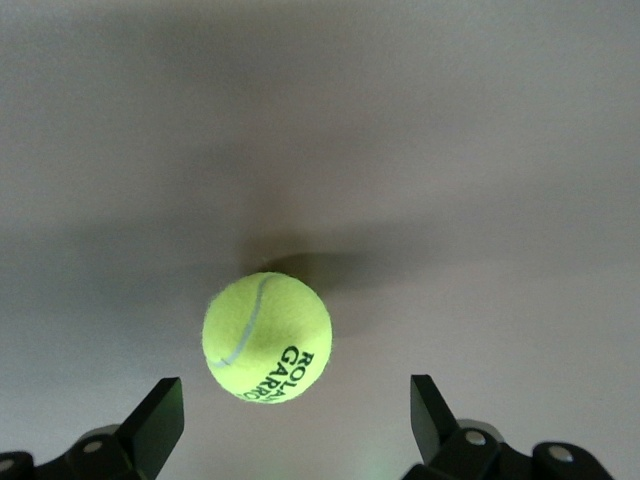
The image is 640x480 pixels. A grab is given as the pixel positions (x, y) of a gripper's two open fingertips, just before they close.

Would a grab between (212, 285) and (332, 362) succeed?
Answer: Yes

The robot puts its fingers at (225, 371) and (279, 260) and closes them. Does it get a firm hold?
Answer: Yes

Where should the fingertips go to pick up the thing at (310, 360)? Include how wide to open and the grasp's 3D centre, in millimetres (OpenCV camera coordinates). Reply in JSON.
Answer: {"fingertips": [[186, 297], [343, 361]], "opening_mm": 89, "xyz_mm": [-27, 46, 198]}

